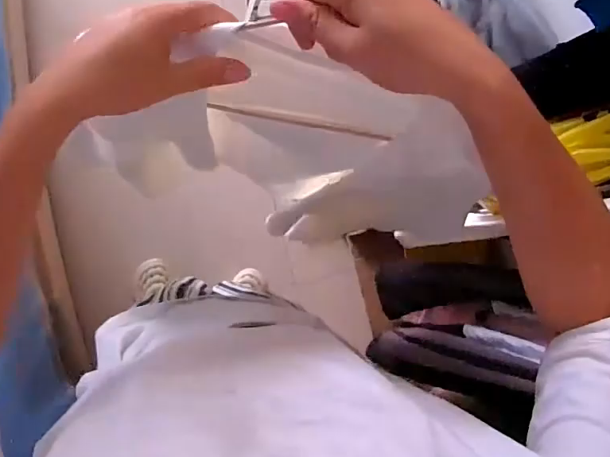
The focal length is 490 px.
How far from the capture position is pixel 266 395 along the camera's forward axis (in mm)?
281

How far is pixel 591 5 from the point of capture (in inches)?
14.97

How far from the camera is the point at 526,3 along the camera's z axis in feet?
3.005

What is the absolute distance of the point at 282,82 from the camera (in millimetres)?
362

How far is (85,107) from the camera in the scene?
264 millimetres

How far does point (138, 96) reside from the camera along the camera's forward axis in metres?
0.280

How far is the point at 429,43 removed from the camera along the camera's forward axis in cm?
23.0

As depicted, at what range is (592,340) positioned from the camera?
0.872 feet
